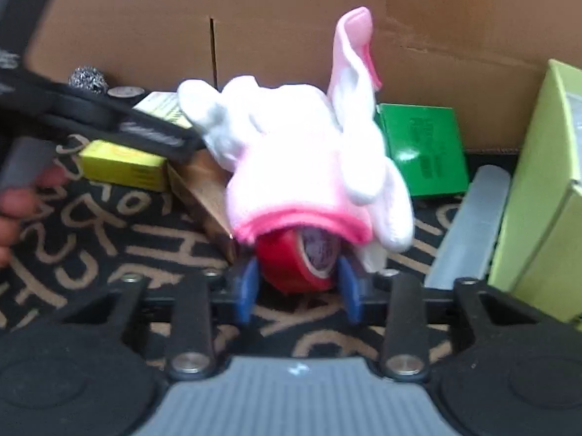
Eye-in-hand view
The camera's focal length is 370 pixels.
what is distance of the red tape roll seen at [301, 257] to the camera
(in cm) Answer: Roughly 13.1 centimetres from the viewpoint.
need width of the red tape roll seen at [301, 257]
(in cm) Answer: The red tape roll seen at [301, 257]: about 3.0 centimetres.
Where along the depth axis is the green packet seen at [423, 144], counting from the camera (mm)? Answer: It's about 225 millimetres away.
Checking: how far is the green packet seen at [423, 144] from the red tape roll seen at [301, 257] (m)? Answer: Around 0.132 metres, point to point.
